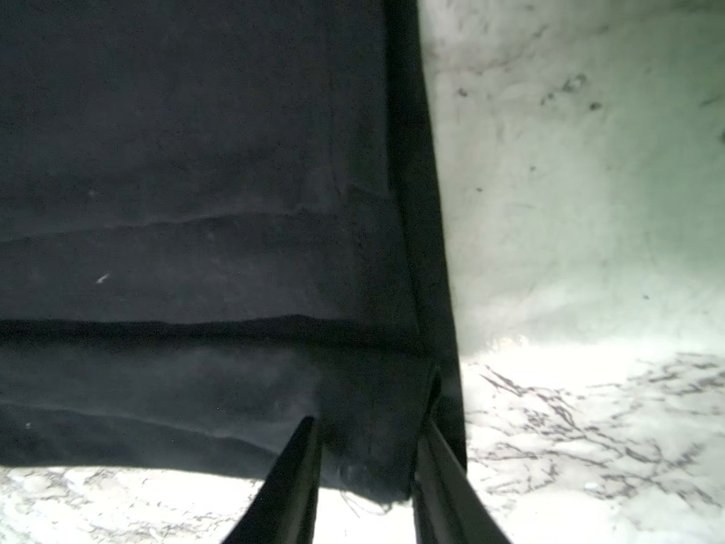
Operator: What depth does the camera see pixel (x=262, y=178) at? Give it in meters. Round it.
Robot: 0.08 m
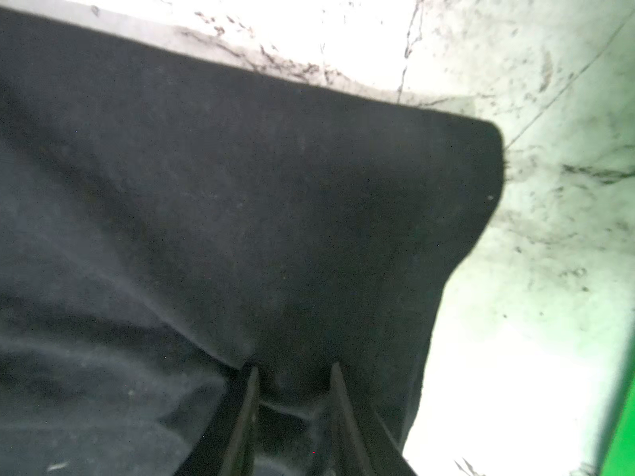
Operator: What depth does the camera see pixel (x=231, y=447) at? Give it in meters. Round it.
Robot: 0.06 m
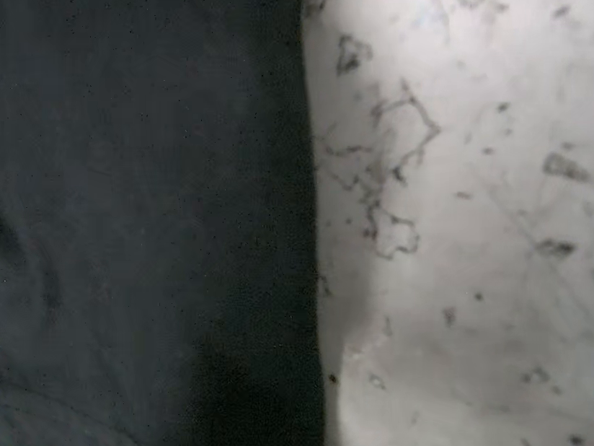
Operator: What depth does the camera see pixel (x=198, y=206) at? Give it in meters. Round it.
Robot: 0.08 m
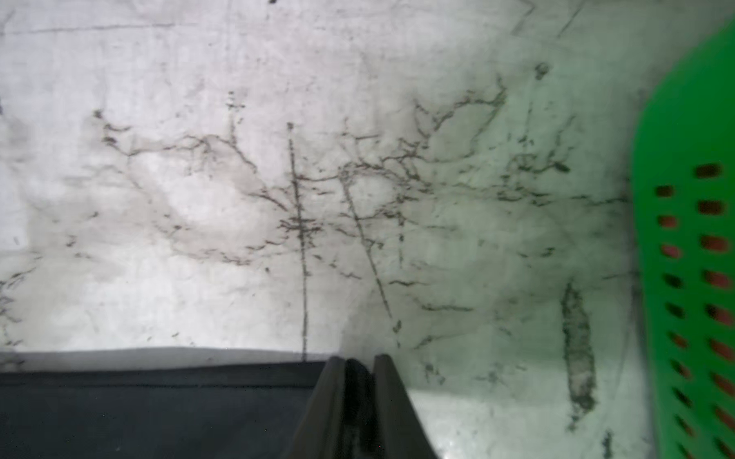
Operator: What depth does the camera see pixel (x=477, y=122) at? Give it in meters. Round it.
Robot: 0.09 m
